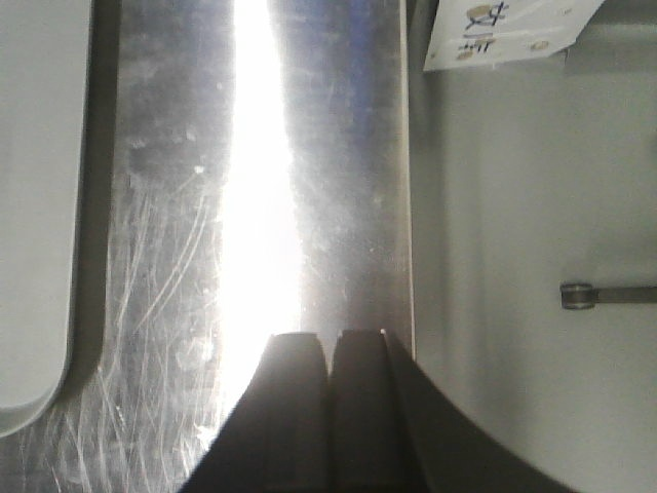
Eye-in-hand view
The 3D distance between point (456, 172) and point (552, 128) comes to 199 mm.
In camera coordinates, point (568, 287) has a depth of 963 mm.
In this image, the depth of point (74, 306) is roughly 227 mm.
